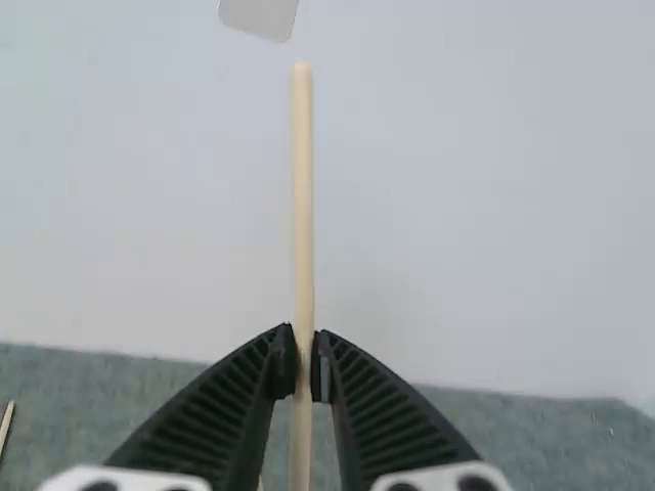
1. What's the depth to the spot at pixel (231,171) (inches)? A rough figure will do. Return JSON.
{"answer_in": 18}
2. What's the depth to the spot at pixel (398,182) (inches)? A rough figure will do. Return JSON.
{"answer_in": 18}
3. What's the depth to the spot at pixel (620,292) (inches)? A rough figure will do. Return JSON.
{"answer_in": 21}
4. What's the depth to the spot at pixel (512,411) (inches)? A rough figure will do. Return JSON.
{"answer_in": 20}
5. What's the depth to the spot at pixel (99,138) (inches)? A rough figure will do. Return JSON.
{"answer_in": 17}
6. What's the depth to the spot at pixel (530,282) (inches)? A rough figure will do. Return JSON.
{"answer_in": 21}
